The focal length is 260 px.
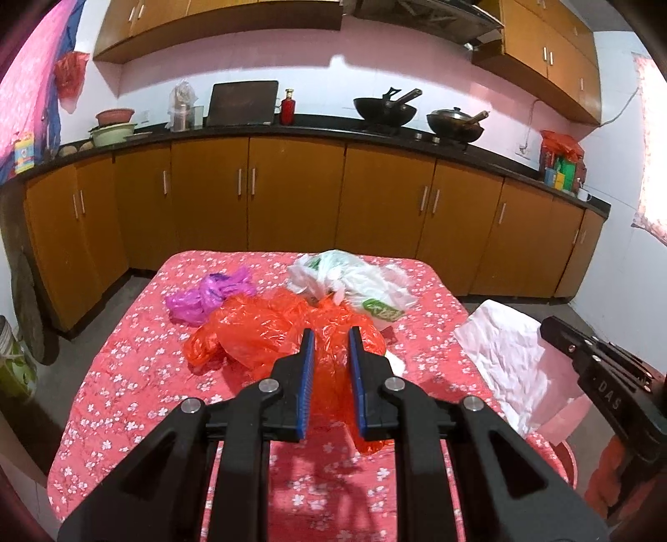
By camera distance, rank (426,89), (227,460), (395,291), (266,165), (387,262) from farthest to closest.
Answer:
(426,89) > (266,165) > (387,262) > (395,291) > (227,460)

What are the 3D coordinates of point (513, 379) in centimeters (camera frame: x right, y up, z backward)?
(14.3, -8.6, -15.4)

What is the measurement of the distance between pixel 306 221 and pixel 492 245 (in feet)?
3.04

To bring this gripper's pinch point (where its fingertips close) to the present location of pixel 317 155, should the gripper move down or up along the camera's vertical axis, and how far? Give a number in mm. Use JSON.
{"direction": "up", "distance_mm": 478}

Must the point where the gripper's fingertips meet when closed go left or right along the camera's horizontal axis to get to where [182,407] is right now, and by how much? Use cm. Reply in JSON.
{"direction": "left", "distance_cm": 4.5}

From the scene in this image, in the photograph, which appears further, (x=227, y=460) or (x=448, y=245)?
(x=448, y=245)

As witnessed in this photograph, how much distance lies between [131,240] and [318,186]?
3.342 feet

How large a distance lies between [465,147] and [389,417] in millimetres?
1434

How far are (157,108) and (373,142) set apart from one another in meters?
1.50

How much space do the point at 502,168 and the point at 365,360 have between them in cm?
124.5

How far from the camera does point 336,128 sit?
4.338ft

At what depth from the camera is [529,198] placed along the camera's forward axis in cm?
99.1

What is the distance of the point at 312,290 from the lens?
0.983 feet

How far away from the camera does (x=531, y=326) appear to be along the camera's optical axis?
6.20 inches

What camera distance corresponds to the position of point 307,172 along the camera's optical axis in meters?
0.95

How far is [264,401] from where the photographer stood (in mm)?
68

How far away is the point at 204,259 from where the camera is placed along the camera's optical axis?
445mm

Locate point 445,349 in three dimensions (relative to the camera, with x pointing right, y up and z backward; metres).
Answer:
(0.153, -0.106, -0.314)

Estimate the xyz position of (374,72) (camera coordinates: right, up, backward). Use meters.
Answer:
(0.247, 1.173, -1.172)

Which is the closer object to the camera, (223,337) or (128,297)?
(223,337)

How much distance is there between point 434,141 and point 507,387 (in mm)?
1183

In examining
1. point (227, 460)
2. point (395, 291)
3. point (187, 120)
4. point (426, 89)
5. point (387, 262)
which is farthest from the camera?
point (426, 89)

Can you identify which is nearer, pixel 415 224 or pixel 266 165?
pixel 266 165

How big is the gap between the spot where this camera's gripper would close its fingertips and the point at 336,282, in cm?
16.0

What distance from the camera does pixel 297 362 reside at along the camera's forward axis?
0.300ft

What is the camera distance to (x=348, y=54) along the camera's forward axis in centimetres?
111.6

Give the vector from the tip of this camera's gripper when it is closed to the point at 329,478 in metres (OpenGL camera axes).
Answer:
(-0.003, -0.137, -0.032)
